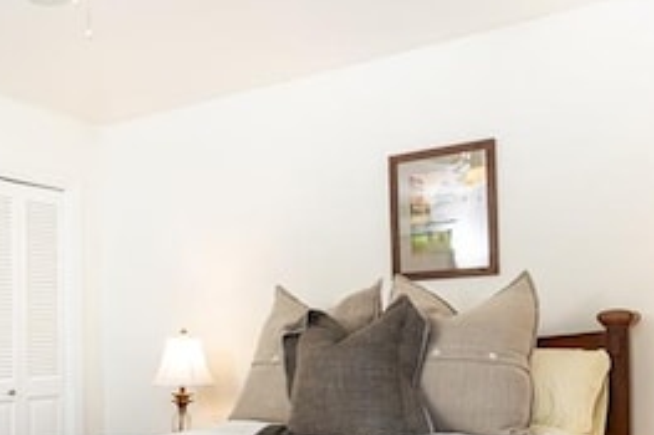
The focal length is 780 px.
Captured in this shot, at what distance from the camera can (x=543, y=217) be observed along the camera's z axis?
3130 mm

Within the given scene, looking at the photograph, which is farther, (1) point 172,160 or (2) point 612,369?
(1) point 172,160

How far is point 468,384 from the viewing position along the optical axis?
8.26 ft

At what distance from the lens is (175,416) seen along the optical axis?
392cm

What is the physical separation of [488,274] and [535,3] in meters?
1.02

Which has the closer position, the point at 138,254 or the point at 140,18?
the point at 140,18

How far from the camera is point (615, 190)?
3.00 m

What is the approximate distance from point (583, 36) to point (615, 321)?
3.59 ft

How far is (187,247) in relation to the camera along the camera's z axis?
4.05 m

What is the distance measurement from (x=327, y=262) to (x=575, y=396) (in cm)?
132

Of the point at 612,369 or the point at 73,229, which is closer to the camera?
the point at 612,369

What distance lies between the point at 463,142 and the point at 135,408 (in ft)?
7.34

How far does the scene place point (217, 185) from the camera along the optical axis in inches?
158

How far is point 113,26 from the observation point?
316cm

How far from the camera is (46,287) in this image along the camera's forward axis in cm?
401

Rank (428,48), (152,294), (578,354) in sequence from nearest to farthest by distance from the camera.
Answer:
1. (578,354)
2. (428,48)
3. (152,294)

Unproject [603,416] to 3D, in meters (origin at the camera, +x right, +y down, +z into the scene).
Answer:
(0.94, 0.69, 2.73)

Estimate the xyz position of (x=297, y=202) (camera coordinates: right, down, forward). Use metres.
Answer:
(-0.15, -0.06, 3.73)

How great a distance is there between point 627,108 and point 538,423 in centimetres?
120

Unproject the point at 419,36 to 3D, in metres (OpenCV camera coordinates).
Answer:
(0.36, -0.72, 3.37)

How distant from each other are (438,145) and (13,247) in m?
2.15

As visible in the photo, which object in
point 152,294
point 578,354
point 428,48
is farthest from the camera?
point 152,294

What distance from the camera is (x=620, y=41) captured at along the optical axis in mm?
3081
